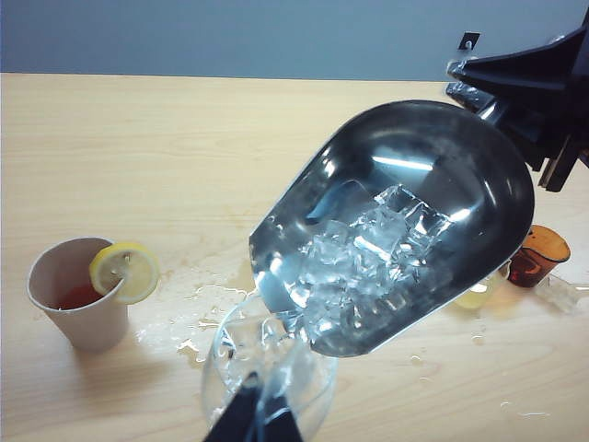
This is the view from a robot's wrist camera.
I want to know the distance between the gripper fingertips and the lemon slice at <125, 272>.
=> ~0.284 m
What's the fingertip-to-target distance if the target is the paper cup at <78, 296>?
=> ~0.360 m
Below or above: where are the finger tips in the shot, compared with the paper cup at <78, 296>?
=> below
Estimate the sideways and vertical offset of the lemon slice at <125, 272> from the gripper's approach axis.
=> left: 0.138 m, down: 0.123 m
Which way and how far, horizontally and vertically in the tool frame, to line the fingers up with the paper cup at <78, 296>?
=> left: 0.202 m, down: 0.171 m
